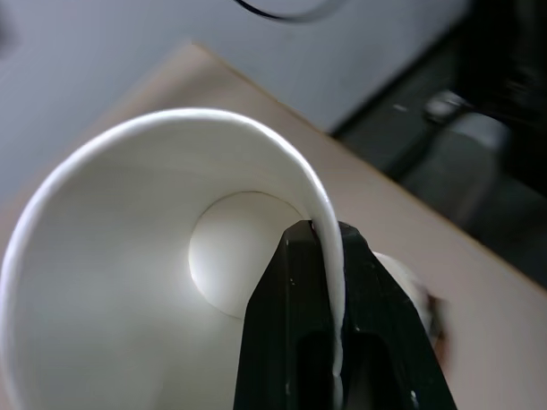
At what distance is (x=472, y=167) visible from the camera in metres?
0.399

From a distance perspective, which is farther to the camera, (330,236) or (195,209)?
(195,209)

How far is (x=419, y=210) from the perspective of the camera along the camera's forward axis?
1.006ft

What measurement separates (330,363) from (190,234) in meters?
0.085

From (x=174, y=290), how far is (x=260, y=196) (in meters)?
0.044

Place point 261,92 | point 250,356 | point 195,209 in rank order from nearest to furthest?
point 250,356, point 195,209, point 261,92

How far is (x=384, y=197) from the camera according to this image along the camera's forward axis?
12.81 inches

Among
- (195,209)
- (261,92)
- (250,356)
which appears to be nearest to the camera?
(250,356)

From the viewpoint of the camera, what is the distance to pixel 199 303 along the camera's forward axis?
0.419ft

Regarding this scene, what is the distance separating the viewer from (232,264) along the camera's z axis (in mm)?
128

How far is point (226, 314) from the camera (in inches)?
5.18

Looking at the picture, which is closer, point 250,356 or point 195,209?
point 250,356

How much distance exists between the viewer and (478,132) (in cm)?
37.9

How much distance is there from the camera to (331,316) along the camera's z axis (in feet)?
0.198

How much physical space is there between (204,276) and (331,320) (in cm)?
7.9

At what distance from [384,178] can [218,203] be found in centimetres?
24.2

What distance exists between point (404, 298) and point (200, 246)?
0.279ft

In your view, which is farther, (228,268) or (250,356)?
(228,268)

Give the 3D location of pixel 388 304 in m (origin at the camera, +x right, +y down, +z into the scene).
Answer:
(0.020, 0.018, 0.062)

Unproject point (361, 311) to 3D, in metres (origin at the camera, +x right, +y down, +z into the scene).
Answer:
(0.015, 0.018, 0.059)

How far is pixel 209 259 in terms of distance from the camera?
13.0 centimetres

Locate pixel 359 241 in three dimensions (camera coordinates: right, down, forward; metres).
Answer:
(0.017, 0.007, 0.072)

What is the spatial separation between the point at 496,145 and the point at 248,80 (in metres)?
0.309
